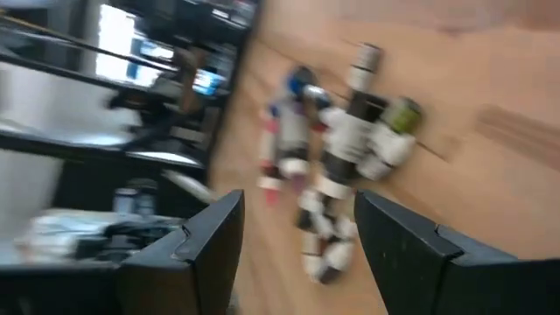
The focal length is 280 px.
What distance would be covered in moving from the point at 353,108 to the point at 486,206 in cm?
11.6

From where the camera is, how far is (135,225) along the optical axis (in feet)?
2.91

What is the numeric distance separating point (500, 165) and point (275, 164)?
246 mm

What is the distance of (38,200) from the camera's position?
2.36m

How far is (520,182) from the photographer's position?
0.500 ft

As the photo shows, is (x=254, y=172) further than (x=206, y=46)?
No

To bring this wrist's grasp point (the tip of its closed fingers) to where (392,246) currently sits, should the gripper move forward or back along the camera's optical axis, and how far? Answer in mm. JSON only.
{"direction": "back", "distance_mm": 31}

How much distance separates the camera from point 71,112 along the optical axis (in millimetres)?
2571

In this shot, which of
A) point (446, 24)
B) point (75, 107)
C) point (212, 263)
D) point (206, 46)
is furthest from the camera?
point (75, 107)

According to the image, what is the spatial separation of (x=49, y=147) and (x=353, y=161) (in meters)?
0.71

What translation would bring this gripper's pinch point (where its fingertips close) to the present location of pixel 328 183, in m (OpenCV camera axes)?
(0.034, 0.005, 0.147)

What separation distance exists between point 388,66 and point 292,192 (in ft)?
0.61

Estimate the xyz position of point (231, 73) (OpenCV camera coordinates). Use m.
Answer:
(-0.118, -0.209, 0.709)

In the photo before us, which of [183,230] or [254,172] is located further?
[254,172]

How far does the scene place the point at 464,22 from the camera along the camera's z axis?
0.20 metres

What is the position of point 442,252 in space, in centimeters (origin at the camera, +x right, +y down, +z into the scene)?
(3.5, 2.0, 6.0)

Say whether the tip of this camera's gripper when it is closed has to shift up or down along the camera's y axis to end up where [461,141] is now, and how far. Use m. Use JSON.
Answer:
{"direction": "up", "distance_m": 0.029}

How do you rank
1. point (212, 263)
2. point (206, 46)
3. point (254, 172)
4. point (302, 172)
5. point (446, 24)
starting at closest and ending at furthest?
point (212, 263) → point (446, 24) → point (302, 172) → point (254, 172) → point (206, 46)

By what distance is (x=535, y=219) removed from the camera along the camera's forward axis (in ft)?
0.47

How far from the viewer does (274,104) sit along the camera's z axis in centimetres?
38.3

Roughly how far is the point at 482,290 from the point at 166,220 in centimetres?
101.2

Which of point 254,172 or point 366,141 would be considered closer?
point 366,141

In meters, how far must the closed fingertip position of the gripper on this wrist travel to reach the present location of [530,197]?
0.13

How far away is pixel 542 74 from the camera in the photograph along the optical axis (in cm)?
15.2

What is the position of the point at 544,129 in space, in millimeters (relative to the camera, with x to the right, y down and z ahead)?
(138, -15, 147)

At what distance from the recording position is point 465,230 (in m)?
0.17

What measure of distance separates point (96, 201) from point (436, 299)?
2.74 metres
